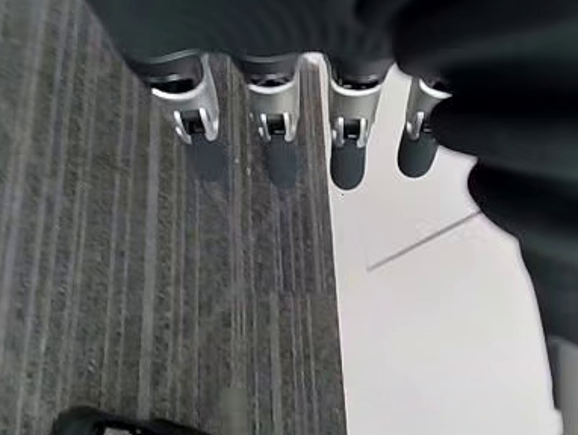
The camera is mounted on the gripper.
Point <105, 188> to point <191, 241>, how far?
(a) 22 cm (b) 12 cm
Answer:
(b)
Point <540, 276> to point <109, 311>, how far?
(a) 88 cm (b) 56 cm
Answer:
(b)
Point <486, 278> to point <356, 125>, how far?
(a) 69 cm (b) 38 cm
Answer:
(b)
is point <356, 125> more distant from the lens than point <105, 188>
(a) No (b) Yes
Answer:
(a)
